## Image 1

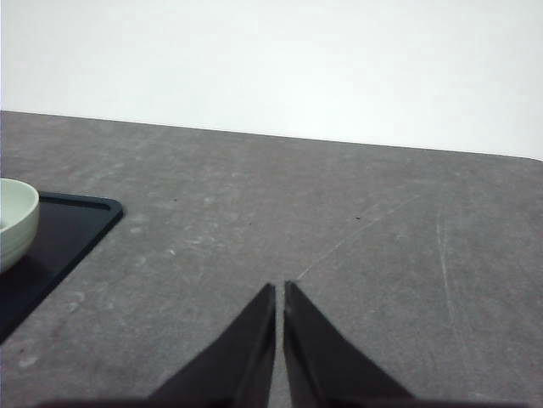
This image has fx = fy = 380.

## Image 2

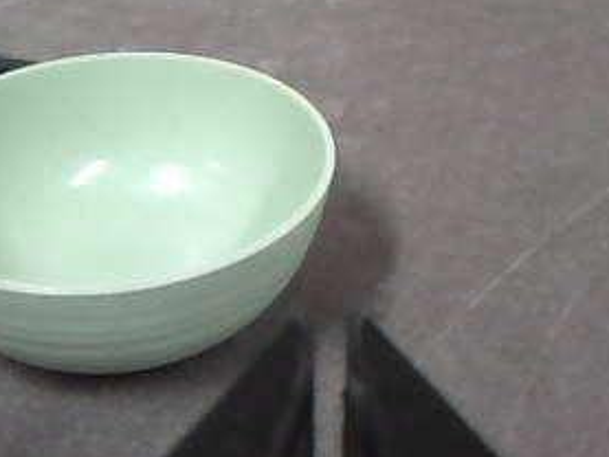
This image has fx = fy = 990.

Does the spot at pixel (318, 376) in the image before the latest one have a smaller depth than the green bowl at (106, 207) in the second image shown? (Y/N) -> Y.
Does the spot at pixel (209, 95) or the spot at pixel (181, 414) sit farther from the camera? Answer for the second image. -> The spot at pixel (209, 95).
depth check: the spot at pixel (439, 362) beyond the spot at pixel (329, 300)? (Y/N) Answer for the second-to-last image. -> N.
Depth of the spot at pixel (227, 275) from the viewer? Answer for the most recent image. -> 10.7 inches.
